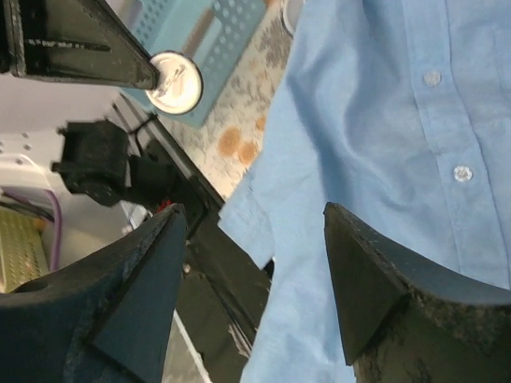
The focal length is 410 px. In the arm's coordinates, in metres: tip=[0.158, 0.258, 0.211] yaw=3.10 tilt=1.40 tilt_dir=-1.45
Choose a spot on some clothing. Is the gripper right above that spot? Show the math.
Clothing: at (457, 121)
Spot straight below the gripper: (449, 282)
Error right in the image ≈ 0.041 m
Error up in the image ≈ 0.092 m
Image right, in the arm's axes = (cos(yaw), sin(yaw)) = (cos(3.10), sin(3.10)) = (-0.999, 0.042)
Image up, in the arm's axes = (-sin(yaw), cos(yaw)) = (-0.042, -0.999)
Move = error right × image right + error up × image up = 0.041 × (-0.999, 0.042) + 0.092 × (-0.042, -0.999) = (-0.045, -0.090) m
New position = tip + move = (0.158, 0.258) + (-0.045, -0.090) = (0.113, 0.168) m
Length of the move = √((-0.045)² + (-0.090)²) = 0.101 m
Lined up (within 0.02 m)? 0.101 ≥ 0.02, so no
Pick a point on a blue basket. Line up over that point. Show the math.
Blue basket: at (220, 9)
Spot straight below the gripper: (449, 282)
Error right in the image ≈ -0.179 m
Error up in the image ≈ 0.337 m
Image right, in the arm's axes = (cos(yaw), sin(yaw)) = (cos(3.10), sin(3.10)) = (-0.999, 0.042)
Image up, in the arm's axes = (-sin(yaw), cos(yaw)) = (-0.042, -0.999)
Move = error right × image right + error up × image up = -0.179 × (-0.999, 0.042) + 0.337 × (-0.042, -0.999) = (0.165, -0.344) m
New position = tip + move = (0.158, 0.258) + (0.165, -0.344) = (0.323, -0.086) m
Length of the move = √(0.165² + (-0.344)²) = 0.382 m
Lined up already (within 0.02 m)? 0.382 ≥ 0.02, so no
